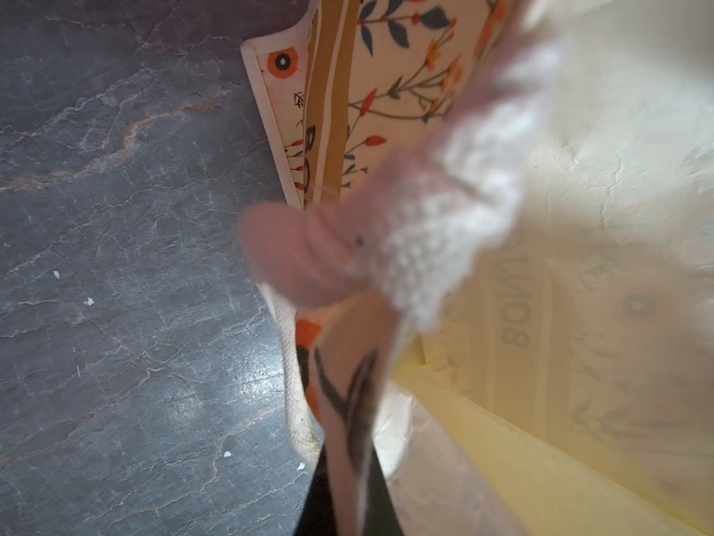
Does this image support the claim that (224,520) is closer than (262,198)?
No

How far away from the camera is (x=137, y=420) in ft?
0.892

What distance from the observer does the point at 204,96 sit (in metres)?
0.247

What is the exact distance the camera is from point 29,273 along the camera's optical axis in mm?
229

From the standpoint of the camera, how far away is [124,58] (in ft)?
0.740

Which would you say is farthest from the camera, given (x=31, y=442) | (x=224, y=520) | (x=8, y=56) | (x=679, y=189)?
(x=224, y=520)

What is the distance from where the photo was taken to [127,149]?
236mm

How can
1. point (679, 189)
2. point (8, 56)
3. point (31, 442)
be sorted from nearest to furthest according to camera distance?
point (679, 189) → point (8, 56) → point (31, 442)

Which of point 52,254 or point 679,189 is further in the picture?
point 52,254

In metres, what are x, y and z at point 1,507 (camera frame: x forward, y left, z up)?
(0.249, 0.298, -0.187)

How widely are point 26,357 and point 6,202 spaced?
0.372 feet

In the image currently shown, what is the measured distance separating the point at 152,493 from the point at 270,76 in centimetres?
37.2

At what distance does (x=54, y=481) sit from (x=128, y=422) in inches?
2.85

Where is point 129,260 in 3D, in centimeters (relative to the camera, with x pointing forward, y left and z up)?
(24.9, 18.9, 0.6)

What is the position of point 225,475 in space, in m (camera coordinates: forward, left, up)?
(0.308, 0.133, -0.194)

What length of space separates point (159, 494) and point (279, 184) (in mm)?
297

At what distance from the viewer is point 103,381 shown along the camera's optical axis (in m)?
0.258

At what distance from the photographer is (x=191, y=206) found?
257 millimetres

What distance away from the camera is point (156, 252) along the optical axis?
0.835 feet

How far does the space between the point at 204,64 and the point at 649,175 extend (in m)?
0.299

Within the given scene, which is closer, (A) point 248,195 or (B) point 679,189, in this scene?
(B) point 679,189

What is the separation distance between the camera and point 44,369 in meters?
0.242

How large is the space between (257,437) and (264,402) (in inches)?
1.46
